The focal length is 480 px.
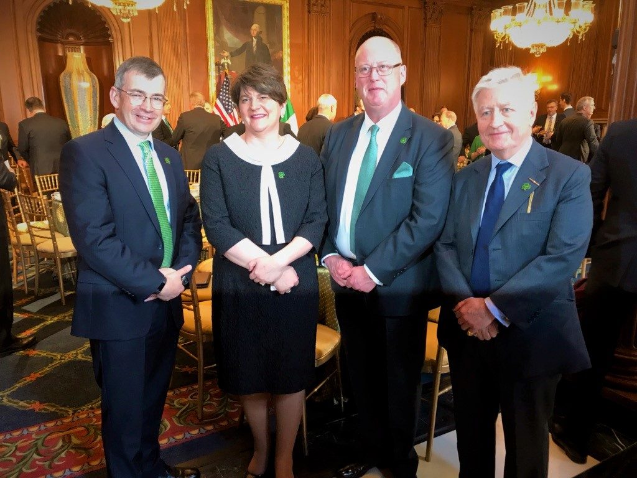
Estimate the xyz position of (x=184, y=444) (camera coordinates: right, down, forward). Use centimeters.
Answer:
(-68, 104, 245)

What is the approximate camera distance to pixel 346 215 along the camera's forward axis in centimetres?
191

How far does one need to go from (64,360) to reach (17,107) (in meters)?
6.58

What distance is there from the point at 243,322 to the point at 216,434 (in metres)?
0.98

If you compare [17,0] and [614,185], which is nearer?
[614,185]

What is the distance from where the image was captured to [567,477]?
218 cm

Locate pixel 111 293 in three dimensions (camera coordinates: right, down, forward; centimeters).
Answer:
(-73, 19, 170)

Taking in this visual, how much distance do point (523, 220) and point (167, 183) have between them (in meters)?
1.27

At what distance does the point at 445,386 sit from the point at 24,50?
864cm

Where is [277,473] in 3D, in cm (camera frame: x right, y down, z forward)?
(-17, 99, 203)

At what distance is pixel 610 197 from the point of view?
2.08 meters

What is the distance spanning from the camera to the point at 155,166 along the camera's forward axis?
5.87ft

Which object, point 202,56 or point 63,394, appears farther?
point 202,56

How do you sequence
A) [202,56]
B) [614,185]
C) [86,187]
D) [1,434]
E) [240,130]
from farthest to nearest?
[202,56] > [240,130] > [1,434] > [614,185] > [86,187]

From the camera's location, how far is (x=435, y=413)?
228 centimetres

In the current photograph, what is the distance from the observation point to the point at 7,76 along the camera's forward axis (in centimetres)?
801

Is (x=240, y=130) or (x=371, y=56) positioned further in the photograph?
(x=240, y=130)

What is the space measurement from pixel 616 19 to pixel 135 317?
11290 mm

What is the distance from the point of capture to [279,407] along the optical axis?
2006 millimetres

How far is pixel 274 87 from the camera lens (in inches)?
68.3

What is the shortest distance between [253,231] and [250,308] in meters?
0.31

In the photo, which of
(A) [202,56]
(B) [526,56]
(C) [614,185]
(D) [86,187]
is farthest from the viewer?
(B) [526,56]

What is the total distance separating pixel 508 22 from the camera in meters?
8.49
